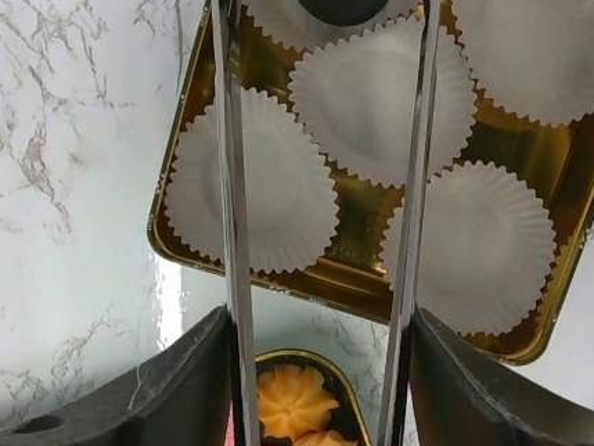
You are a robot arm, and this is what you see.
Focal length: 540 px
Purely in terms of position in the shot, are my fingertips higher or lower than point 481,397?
Higher.
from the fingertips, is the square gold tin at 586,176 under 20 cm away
Yes.
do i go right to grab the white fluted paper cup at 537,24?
Yes.
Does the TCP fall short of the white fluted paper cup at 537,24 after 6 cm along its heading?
Yes.
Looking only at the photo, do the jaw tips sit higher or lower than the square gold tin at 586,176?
Lower.
